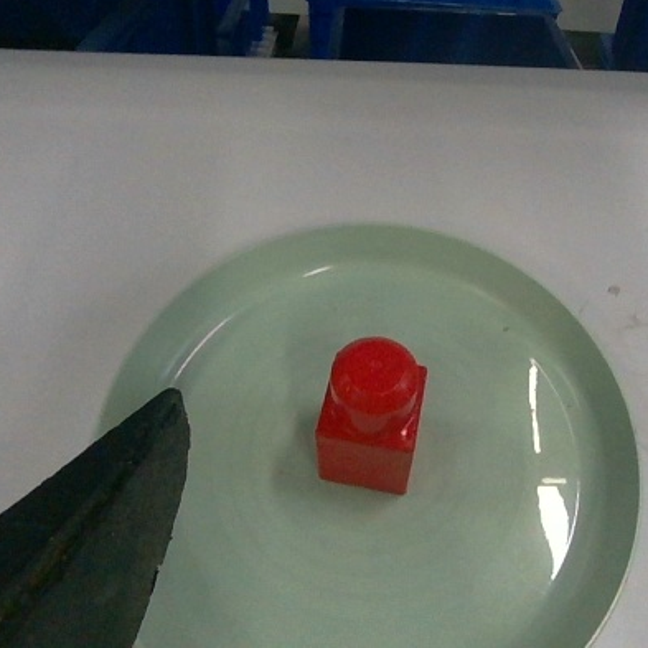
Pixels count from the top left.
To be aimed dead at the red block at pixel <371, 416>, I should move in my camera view down.
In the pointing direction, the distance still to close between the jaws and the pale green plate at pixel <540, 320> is 15cm.
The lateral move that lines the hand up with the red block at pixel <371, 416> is 2cm to the left.
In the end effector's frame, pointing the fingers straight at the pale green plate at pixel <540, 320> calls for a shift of 4cm to the right and 9cm down.
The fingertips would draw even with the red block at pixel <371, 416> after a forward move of 7cm.
